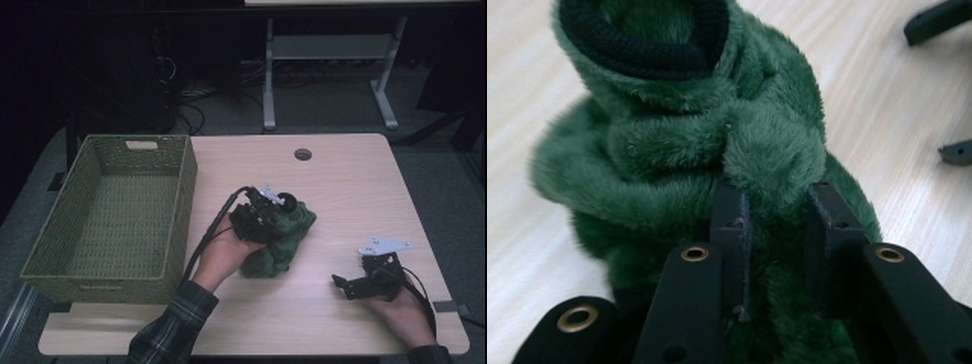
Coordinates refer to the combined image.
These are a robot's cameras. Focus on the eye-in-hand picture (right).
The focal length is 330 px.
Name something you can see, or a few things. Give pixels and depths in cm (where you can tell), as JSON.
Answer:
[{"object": "black ribbed cuff", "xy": [640, 41]}, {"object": "green plush cloth", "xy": [673, 152], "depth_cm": 9.8}]

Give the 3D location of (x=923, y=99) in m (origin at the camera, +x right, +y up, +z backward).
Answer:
(0.134, 0.057, -0.220)

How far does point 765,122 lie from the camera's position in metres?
0.097

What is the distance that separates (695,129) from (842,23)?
0.643 ft

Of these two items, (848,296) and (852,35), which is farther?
(852,35)

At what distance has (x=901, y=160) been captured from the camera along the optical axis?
20.4 cm

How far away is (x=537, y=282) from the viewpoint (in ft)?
0.555

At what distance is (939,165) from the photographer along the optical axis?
204 mm

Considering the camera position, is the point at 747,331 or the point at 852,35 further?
the point at 852,35

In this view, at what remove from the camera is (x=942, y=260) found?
184 millimetres

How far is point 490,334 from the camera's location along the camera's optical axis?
0.161 metres

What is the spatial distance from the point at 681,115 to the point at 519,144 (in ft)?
0.465

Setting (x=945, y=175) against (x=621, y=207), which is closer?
(x=621, y=207)

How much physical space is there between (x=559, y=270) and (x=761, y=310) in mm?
118

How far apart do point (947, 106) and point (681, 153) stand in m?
0.208

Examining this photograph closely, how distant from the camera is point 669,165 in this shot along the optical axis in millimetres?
103

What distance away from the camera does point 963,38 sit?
240 mm

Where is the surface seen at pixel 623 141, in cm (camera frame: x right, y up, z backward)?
(-3.1, 1.2, -9.7)
